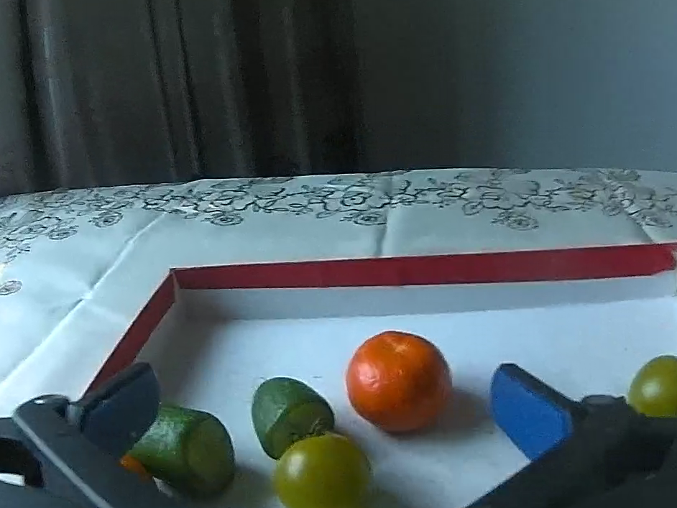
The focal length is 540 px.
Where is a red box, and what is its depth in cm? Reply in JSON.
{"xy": [413, 263], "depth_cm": 29.5}
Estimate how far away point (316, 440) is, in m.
0.18
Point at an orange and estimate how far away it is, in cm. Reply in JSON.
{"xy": [399, 381], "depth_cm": 20.9}
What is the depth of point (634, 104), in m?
0.92
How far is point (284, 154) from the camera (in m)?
1.14
